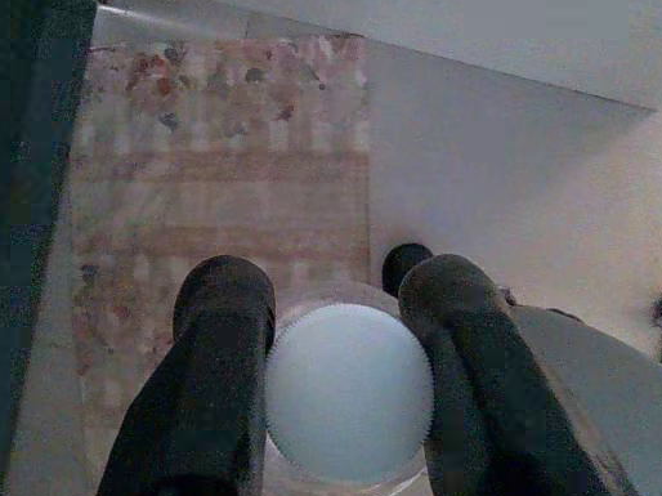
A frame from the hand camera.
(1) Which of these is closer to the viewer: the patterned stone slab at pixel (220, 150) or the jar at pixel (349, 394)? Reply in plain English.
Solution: In the comparison between the patterned stone slab at pixel (220, 150) and the jar at pixel (349, 394), the closer to the camera is the jar.
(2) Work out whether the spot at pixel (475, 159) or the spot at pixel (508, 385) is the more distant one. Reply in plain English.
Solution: Between the spot at pixel (475, 159) and the spot at pixel (508, 385), the more distant from the lens is the spot at pixel (475, 159).
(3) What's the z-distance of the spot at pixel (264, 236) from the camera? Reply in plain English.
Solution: In this image, the depth of the spot at pixel (264, 236) is roughly 64.0 centimeters.
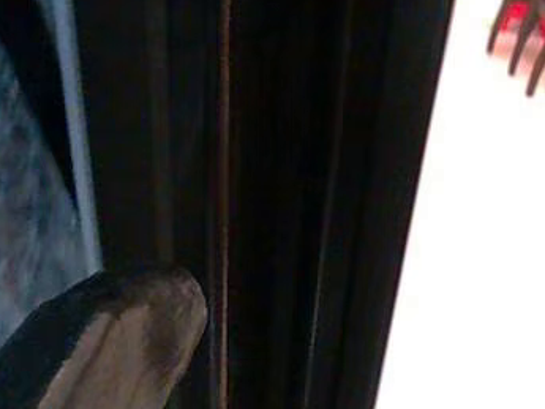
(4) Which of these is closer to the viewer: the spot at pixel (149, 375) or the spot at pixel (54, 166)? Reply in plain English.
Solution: In the comparison between the spot at pixel (149, 375) and the spot at pixel (54, 166), the closer to the camera is the spot at pixel (149, 375).
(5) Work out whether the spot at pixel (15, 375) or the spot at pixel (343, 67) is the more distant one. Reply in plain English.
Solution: Between the spot at pixel (15, 375) and the spot at pixel (343, 67), the more distant from the lens is the spot at pixel (343, 67).
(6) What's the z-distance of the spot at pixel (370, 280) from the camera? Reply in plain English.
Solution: In this image, the depth of the spot at pixel (370, 280) is roughly 13.1 centimeters.
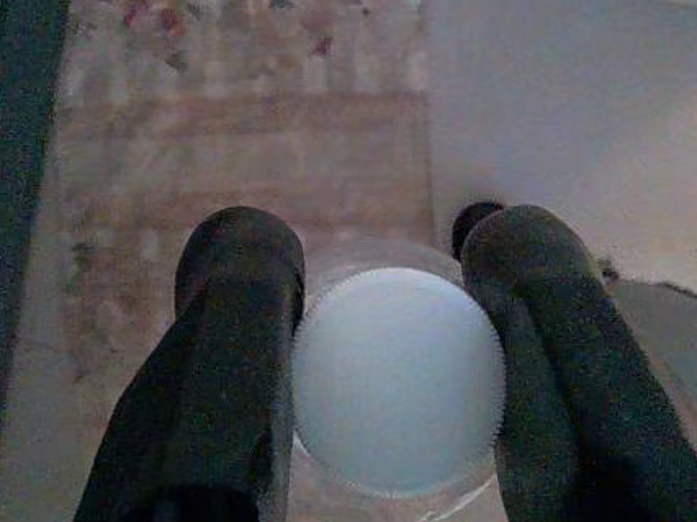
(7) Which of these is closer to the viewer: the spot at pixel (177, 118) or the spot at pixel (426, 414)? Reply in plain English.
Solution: In the comparison between the spot at pixel (177, 118) and the spot at pixel (426, 414), the closer to the camera is the spot at pixel (426, 414).
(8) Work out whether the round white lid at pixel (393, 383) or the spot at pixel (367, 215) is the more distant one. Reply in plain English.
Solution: Between the round white lid at pixel (393, 383) and the spot at pixel (367, 215), the more distant from the lens is the spot at pixel (367, 215).
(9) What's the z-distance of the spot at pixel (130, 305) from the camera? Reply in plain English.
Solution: In this image, the depth of the spot at pixel (130, 305) is roughly 69.4 centimeters.
